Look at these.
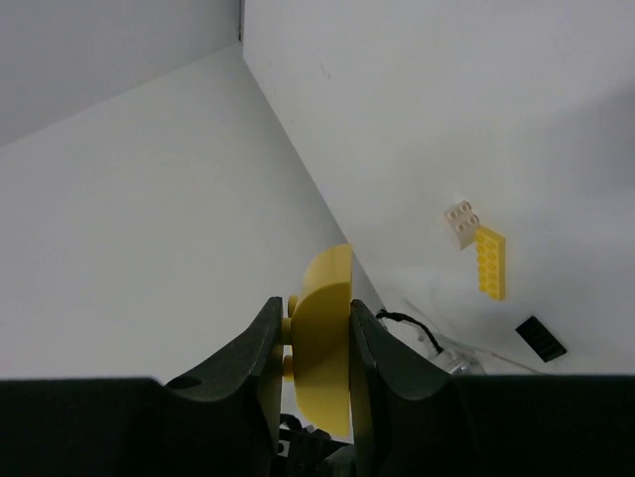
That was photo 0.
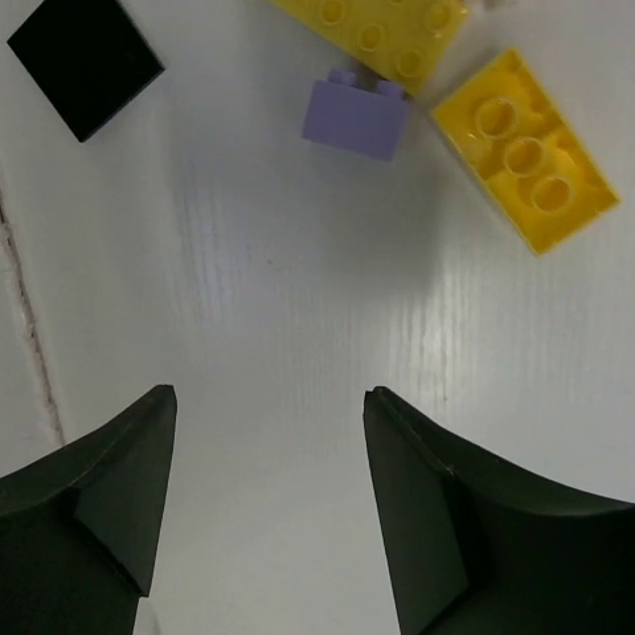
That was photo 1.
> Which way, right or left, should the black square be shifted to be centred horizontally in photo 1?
Right.
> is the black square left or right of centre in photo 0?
Right.
